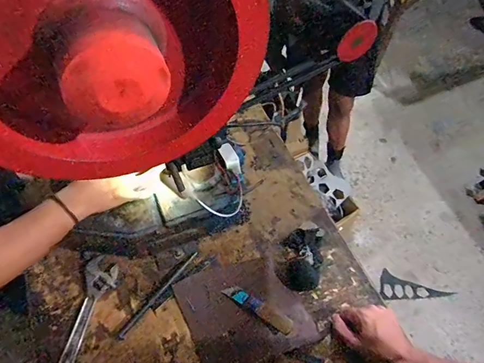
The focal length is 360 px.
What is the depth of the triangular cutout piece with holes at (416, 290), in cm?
146.4
